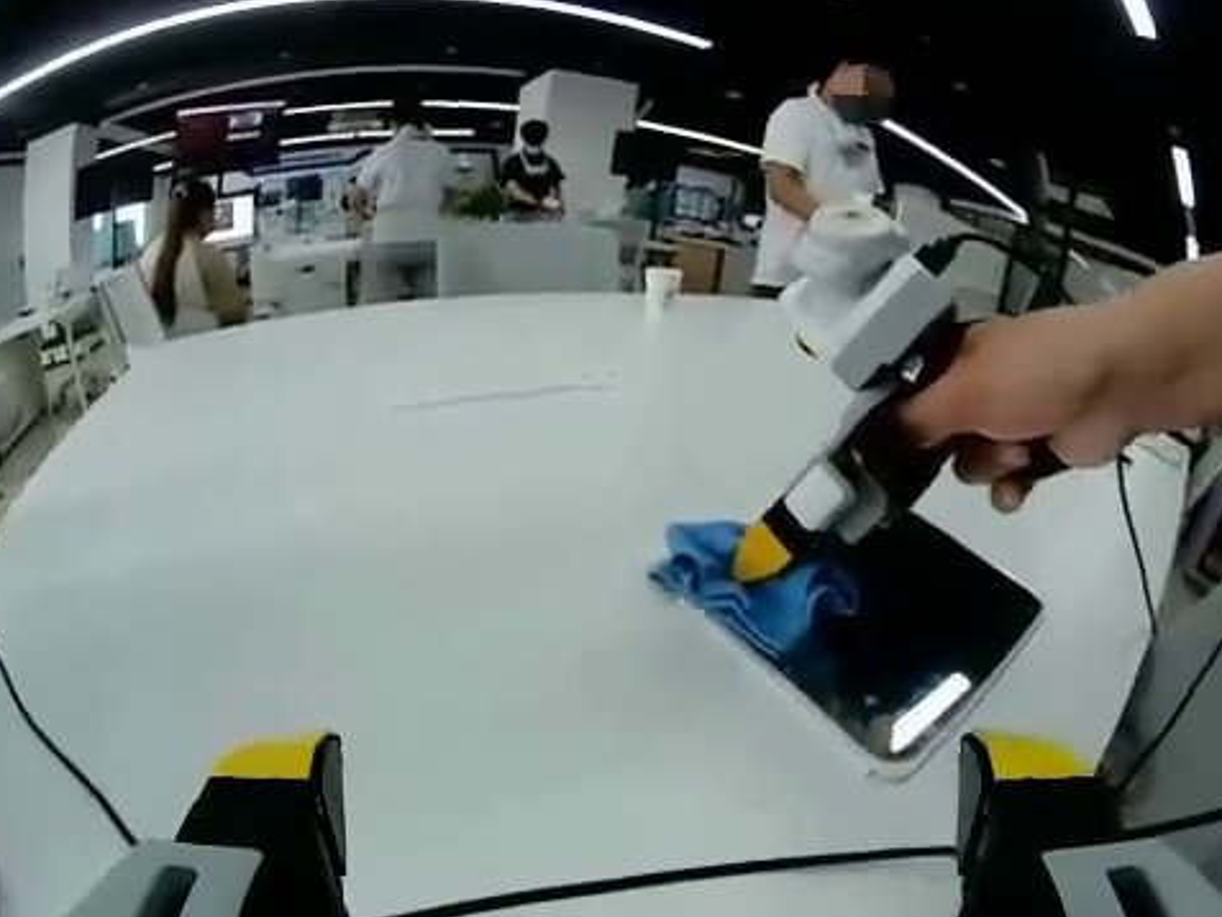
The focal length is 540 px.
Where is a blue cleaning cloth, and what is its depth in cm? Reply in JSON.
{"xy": [780, 610], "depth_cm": 28.2}
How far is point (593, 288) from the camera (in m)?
1.25
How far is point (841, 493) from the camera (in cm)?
23.4
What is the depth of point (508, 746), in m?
0.22
